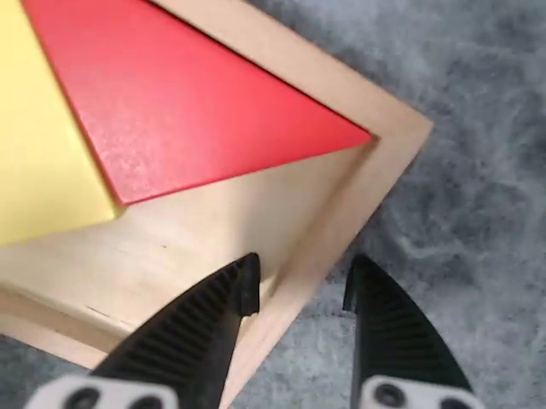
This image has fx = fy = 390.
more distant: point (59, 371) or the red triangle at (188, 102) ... Point (59, 371).
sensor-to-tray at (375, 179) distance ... 11 centimeters.
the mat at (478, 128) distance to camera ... 11 centimeters.
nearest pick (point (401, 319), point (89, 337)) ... Point (401, 319).
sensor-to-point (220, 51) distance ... 10 centimeters.
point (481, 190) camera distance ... 11 centimeters.
